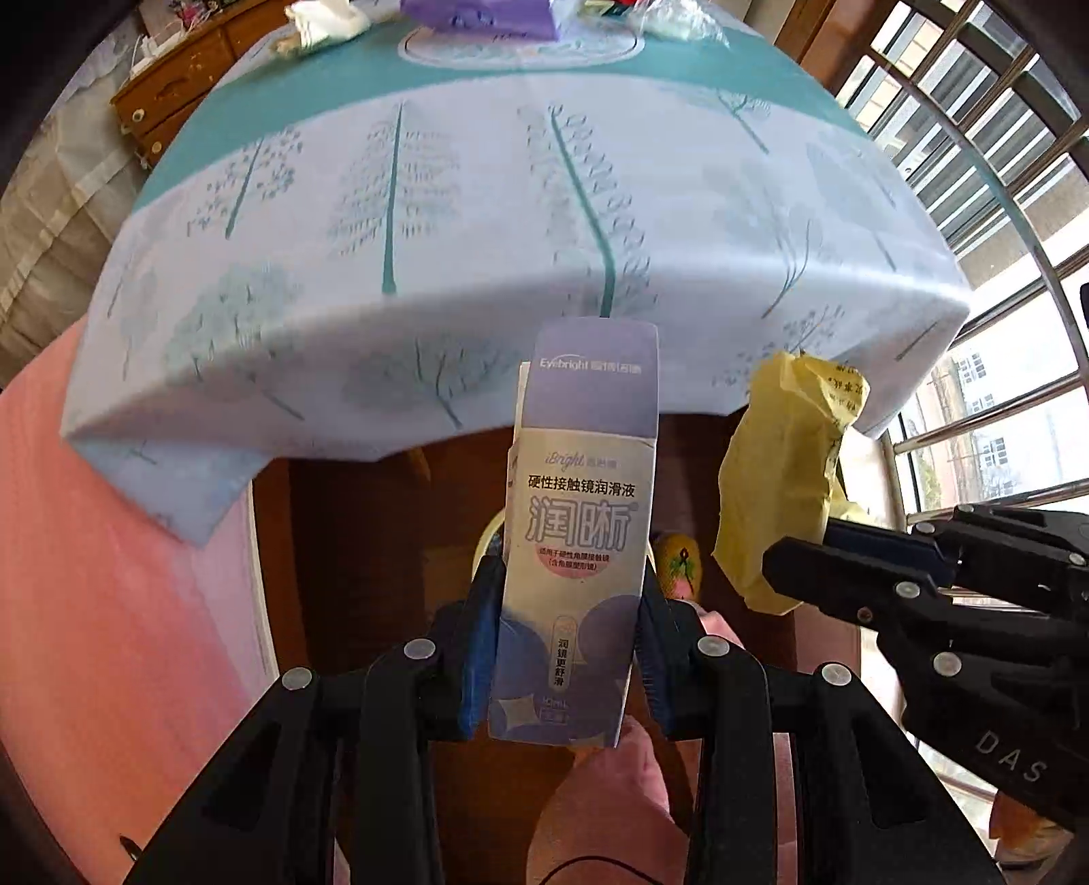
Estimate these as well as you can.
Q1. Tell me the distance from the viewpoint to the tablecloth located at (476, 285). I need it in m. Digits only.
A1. 0.146

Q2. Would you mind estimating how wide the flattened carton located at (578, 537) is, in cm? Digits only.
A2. 3.6

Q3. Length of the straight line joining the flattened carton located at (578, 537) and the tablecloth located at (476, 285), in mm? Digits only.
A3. 103

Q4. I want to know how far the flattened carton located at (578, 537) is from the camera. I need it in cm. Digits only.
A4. 10.1

